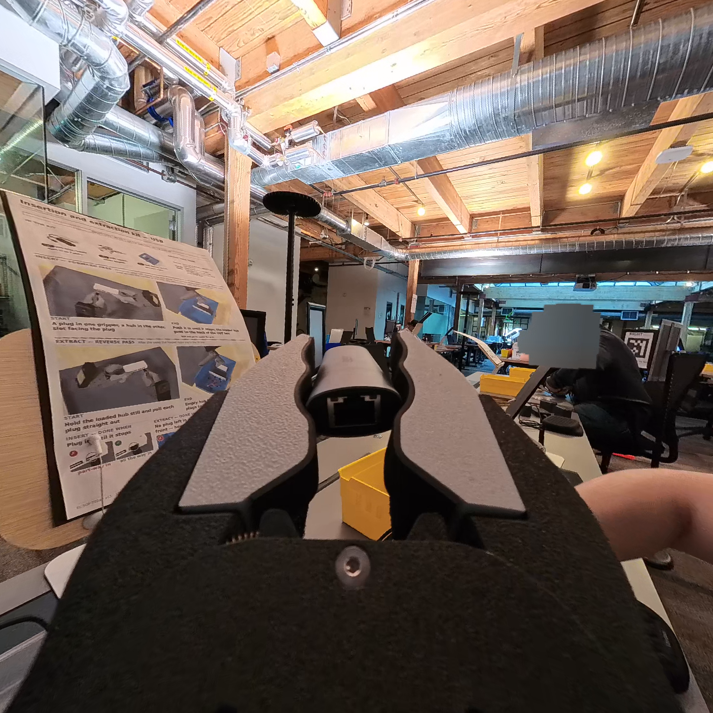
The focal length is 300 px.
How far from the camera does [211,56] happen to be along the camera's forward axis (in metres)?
2.659

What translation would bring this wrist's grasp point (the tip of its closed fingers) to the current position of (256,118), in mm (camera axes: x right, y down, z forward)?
(-909, -2166, 2587)

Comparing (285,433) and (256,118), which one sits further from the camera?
(256,118)

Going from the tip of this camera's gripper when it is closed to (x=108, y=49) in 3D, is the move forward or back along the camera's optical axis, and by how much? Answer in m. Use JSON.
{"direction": "forward", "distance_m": 1.736}

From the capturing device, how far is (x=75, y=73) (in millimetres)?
2151

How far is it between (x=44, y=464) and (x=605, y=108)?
118.85 inches

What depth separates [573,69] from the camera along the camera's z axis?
180.2 cm

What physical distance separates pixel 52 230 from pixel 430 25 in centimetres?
253.0

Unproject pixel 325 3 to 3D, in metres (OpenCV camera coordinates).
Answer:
(-0.208, -2.398, 2.030)

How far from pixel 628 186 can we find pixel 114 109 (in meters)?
6.443

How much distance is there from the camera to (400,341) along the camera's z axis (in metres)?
0.119

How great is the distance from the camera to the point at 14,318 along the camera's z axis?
4523mm

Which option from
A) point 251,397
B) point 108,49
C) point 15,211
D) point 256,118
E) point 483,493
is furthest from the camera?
point 256,118

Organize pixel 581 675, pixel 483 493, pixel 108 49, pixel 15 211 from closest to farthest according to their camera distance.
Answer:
1. pixel 581 675
2. pixel 483 493
3. pixel 15 211
4. pixel 108 49

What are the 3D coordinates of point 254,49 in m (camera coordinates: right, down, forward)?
(-0.907, -2.722, 2.653)

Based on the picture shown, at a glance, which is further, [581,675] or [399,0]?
[399,0]

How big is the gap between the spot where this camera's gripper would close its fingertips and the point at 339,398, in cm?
5.1

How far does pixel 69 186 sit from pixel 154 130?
3.558 feet

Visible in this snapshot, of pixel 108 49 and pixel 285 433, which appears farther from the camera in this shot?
pixel 108 49

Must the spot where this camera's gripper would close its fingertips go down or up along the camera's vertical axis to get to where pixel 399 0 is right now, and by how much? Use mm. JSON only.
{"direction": "up", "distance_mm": 2340}

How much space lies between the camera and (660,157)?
121.96 inches

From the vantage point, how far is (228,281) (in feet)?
10.039

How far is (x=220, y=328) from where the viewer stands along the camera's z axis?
0.530 meters

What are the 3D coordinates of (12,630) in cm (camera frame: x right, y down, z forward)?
(-38.8, 30.8, 33.7)

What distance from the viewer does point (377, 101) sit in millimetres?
2719

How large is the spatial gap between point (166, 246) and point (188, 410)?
1.045 feet

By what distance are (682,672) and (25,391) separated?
786 millimetres
